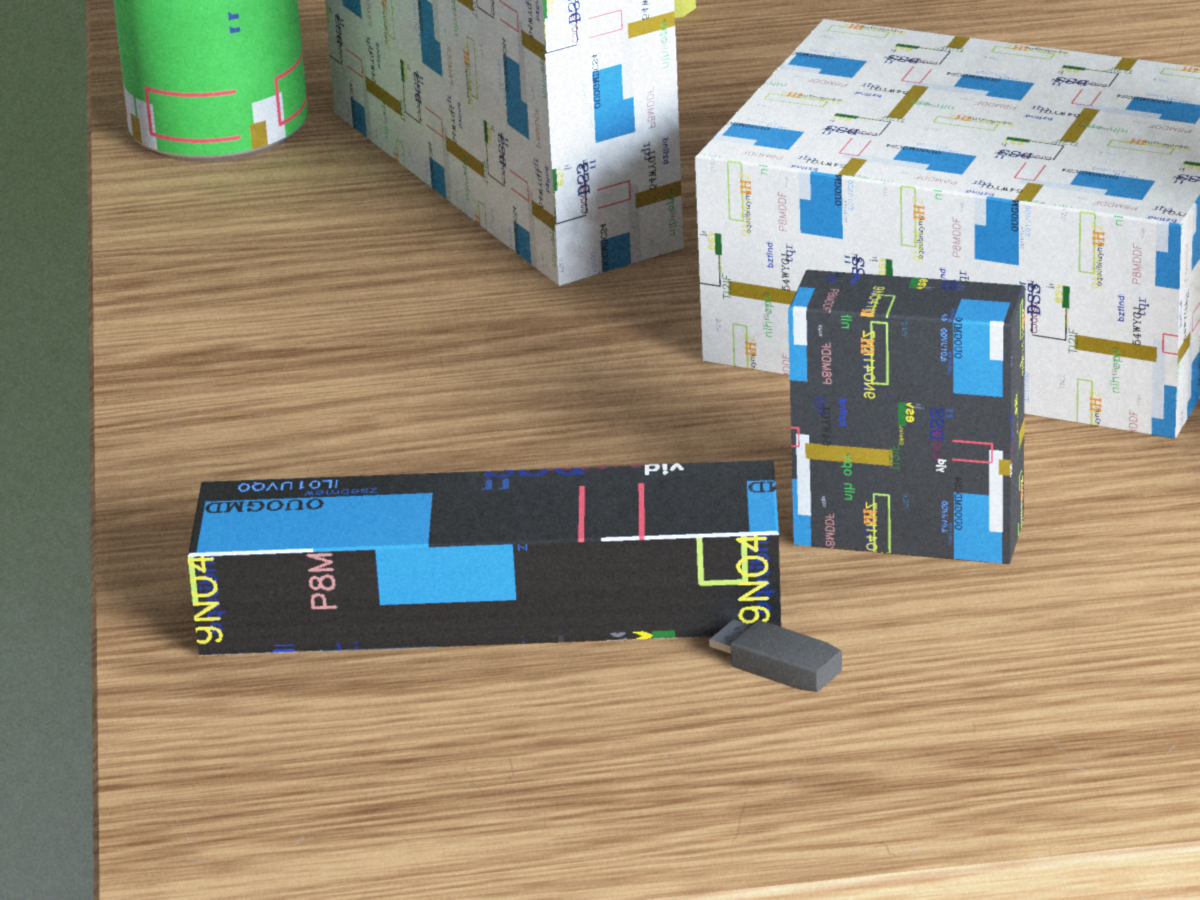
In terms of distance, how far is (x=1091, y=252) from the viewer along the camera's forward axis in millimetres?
1359

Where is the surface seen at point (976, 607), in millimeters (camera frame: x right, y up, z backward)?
(122, -51, -1292)

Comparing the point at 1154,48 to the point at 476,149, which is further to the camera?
the point at 1154,48

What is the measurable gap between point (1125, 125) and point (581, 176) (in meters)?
0.208

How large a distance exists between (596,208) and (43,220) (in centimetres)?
168.0

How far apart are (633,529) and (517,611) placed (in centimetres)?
4.7

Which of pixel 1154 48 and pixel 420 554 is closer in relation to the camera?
pixel 420 554

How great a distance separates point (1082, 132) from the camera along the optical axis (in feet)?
4.617

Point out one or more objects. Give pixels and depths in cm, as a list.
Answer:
- box (484, 557): 126.9 cm

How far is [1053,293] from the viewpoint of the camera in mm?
1373

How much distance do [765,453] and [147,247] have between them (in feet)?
0.972

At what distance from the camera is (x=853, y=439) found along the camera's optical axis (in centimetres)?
130.5

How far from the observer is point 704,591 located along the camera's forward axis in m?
1.275

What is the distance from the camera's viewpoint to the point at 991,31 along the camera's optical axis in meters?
1.693

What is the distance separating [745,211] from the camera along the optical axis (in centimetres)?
140.8

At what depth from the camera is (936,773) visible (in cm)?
121.1

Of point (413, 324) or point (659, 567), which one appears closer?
point (659, 567)

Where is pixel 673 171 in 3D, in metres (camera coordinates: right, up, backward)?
(0.028, 0.106, -1.509)
